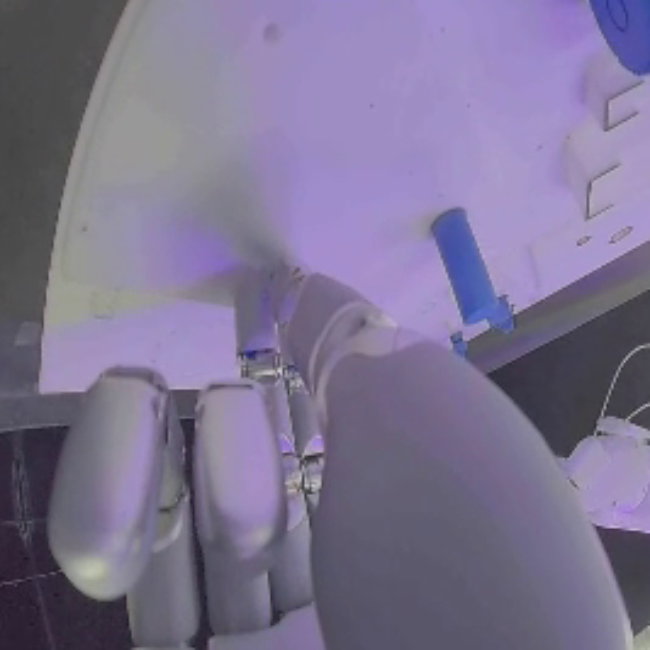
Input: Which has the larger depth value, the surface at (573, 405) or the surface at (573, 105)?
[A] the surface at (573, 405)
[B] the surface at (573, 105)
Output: [A] the surface at (573, 405)
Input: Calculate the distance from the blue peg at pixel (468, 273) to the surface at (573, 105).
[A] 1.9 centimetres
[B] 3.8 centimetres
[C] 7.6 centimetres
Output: [C] 7.6 centimetres
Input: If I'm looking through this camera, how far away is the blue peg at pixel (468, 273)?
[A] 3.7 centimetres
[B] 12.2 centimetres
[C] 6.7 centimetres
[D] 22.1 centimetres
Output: [B] 12.2 centimetres
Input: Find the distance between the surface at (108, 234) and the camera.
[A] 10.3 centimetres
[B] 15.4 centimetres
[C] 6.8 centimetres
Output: [A] 10.3 centimetres
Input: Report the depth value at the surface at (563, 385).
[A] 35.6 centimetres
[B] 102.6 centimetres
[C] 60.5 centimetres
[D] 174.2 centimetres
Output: [C] 60.5 centimetres
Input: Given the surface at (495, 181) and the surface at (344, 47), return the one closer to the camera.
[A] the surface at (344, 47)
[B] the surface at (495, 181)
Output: [A] the surface at (344, 47)
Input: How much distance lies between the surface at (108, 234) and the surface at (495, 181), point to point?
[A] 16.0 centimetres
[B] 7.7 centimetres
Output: [A] 16.0 centimetres
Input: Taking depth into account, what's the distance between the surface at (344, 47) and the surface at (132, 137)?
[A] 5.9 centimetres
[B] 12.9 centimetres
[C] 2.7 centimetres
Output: [A] 5.9 centimetres
